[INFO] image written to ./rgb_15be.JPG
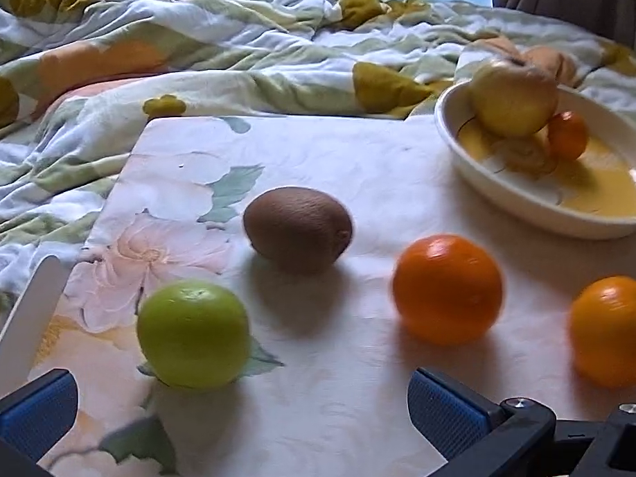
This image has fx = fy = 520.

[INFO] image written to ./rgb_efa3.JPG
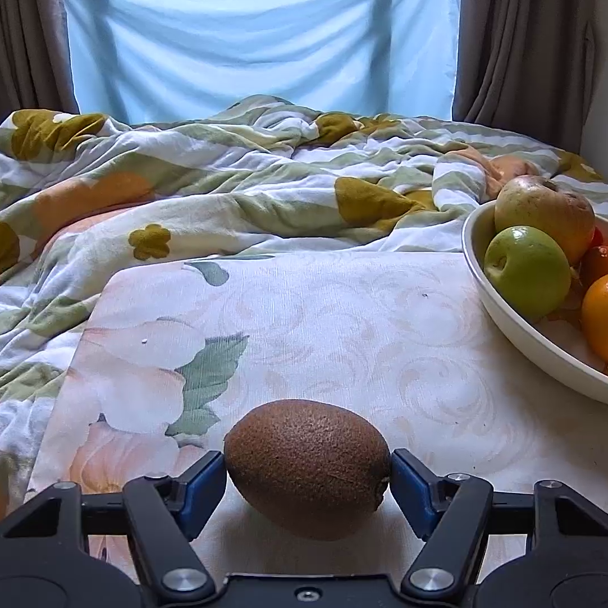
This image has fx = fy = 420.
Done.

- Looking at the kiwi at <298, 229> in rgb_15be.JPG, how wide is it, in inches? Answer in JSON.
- {"value_in": 2.2}
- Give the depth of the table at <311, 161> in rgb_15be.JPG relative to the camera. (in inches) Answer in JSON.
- {"value_in": 14.5}
